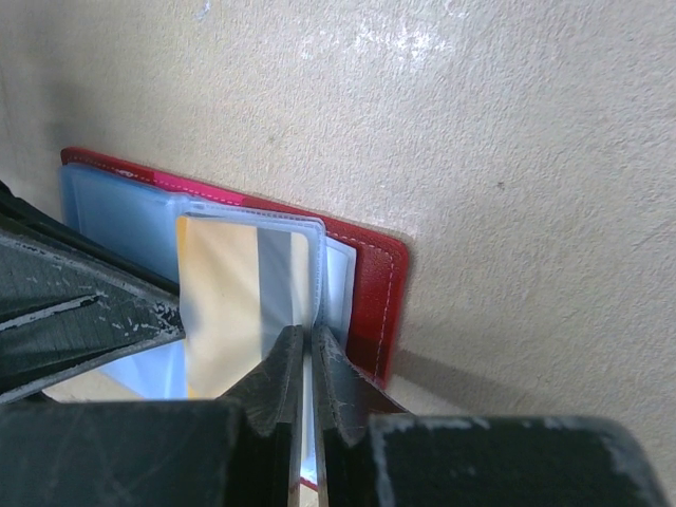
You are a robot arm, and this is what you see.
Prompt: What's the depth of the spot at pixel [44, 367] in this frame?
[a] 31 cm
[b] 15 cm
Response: b

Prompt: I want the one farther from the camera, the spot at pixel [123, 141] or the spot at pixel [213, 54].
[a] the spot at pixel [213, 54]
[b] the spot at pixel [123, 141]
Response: b

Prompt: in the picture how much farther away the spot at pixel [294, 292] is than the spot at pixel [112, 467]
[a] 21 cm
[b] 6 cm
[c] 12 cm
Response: c

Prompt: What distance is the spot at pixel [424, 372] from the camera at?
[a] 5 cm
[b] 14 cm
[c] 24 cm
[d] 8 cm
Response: b

